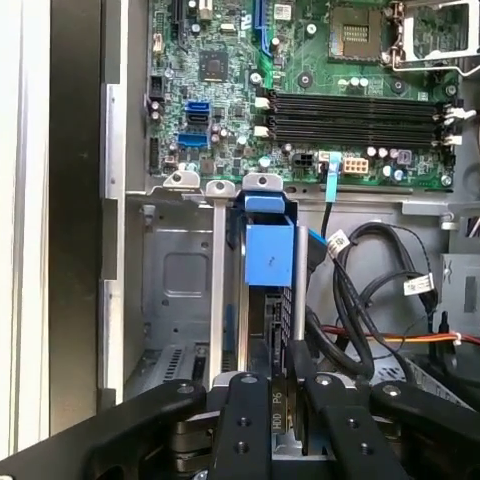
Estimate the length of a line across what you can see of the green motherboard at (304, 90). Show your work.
Physical span ~ 24.2 cm
Opposite edges: (149, 84), (456, 96)
Span in the image = sqrt((456 - 149)**2 + (96 - 84)**2) = 307 px
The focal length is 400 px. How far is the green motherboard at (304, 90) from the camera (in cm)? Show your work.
Depth = focal length * physical span / span in the image = 400 * 24.2 / 307 = 31.5 cm
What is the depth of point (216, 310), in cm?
17.5
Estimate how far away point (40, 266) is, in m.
0.32
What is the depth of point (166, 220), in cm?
31.9
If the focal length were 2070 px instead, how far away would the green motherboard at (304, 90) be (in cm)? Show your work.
Depth = focal length * physical span / span in the image = 2070 * 24.2 / 307 = 163.2 cm
